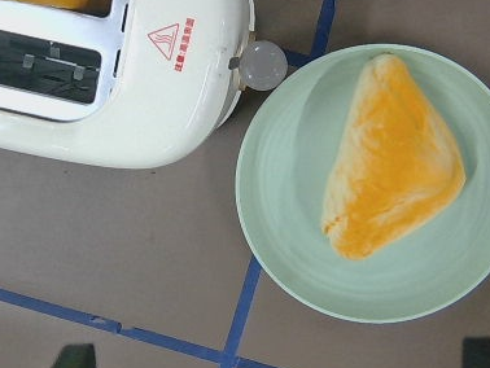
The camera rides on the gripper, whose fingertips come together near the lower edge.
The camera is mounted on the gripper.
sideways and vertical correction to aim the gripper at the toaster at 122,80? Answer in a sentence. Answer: Slide 6.3 cm to the left and 6.9 cm up.
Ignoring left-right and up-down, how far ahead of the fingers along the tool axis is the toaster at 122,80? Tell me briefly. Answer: Still 13.3 cm.
